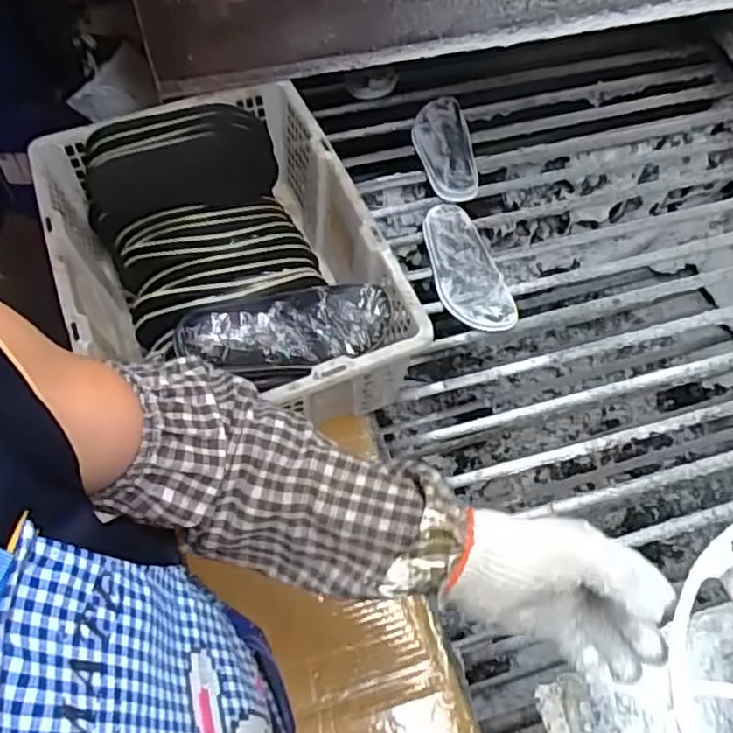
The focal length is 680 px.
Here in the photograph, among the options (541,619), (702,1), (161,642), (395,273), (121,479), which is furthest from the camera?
(702,1)

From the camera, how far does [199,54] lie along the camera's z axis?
90.9 centimetres

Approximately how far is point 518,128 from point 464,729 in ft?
3.210

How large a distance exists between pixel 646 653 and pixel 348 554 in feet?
0.727

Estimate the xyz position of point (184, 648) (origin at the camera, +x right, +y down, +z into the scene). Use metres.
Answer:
(-0.102, 0.159, 0.383)

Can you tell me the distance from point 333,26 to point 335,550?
2.423 feet

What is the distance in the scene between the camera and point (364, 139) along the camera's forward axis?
3.999 feet

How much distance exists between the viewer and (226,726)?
38.4cm

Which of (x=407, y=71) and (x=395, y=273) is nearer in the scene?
(x=395, y=273)

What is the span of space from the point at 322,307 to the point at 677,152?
825mm

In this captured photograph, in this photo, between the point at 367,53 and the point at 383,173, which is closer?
the point at 367,53

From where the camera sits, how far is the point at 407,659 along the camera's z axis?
2.254 ft

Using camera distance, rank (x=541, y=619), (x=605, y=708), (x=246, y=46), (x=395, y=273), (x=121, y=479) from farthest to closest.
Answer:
(x=246, y=46) → (x=395, y=273) → (x=605, y=708) → (x=541, y=619) → (x=121, y=479)

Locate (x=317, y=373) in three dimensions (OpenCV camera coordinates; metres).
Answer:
(-0.049, 0.007, 0.680)

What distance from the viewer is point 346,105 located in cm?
122.6

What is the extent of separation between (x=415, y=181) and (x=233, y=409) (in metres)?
0.770

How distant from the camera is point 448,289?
97.6 cm

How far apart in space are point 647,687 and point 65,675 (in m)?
0.533

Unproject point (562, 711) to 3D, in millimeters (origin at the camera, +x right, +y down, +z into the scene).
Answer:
(183, 322, 634)

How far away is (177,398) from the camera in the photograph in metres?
0.430

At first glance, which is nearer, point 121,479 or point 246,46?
point 121,479

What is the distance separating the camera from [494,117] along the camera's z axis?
1219 millimetres

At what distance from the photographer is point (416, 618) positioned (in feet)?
2.333
